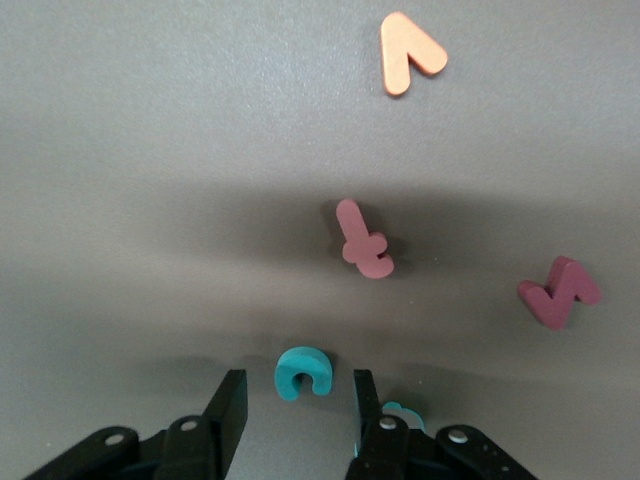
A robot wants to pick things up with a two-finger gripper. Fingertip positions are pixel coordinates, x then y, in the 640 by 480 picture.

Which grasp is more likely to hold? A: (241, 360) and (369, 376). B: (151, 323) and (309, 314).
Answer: A

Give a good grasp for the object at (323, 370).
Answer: [[228, 374], [383, 365]]

